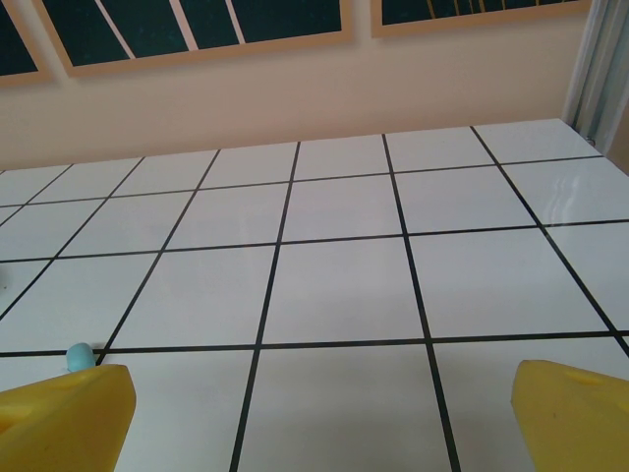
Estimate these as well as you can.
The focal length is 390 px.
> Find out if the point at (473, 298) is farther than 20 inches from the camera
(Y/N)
N
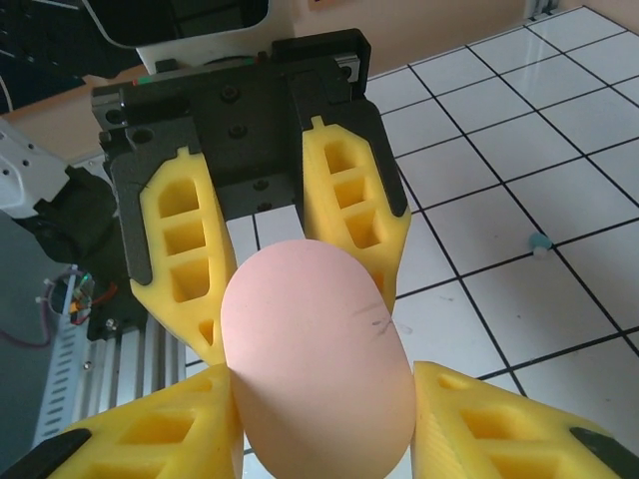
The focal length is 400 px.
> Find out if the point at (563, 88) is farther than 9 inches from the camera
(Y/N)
Y
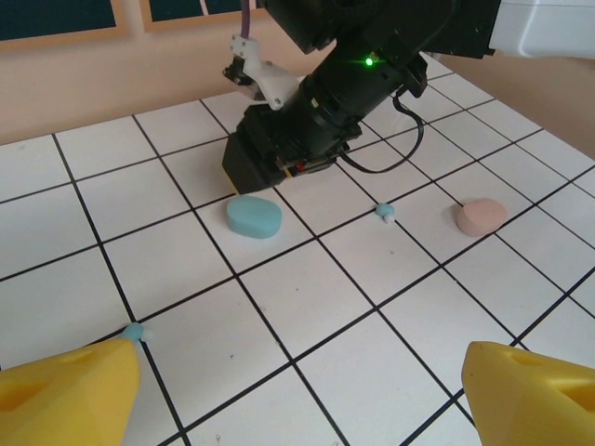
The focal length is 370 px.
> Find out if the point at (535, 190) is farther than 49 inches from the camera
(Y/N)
N
